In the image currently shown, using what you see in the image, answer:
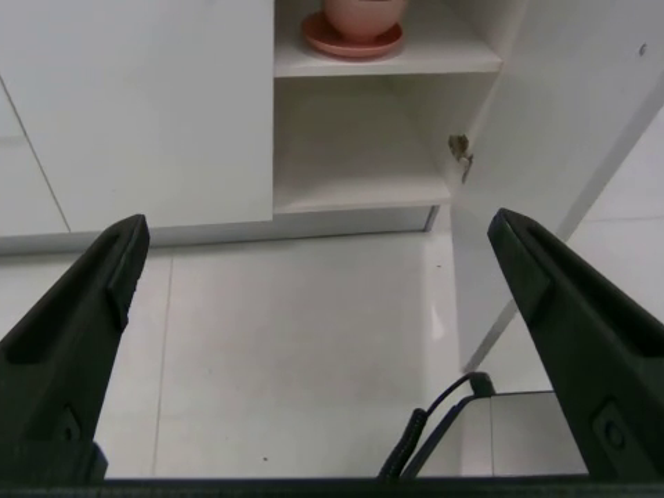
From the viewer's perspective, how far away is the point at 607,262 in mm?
1051

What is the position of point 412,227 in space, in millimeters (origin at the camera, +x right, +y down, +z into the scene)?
(177, -45, 1009)

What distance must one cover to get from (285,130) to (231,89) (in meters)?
0.356

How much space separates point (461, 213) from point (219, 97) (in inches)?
20.42

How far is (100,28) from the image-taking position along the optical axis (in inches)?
22.09

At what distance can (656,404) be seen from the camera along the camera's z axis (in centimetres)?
7.5

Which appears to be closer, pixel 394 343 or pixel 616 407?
pixel 616 407

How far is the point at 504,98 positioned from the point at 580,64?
0.512 feet

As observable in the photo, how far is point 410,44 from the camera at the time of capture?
2.482 feet

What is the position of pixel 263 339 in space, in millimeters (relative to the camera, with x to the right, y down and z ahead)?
(-124, 166, 801)

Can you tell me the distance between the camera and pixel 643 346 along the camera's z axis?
3.53 inches

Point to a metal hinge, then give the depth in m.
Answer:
(457,152), 0.878 m

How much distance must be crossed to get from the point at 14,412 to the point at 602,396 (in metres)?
0.103

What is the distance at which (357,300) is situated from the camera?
87.5 cm

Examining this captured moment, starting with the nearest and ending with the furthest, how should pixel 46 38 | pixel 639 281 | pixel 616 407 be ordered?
pixel 616 407, pixel 46 38, pixel 639 281

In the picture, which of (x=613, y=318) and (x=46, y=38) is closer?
(x=613, y=318)

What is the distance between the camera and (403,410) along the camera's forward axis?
2.443 ft

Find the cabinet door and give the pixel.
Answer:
[583, 111]

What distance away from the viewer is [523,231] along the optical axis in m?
0.122
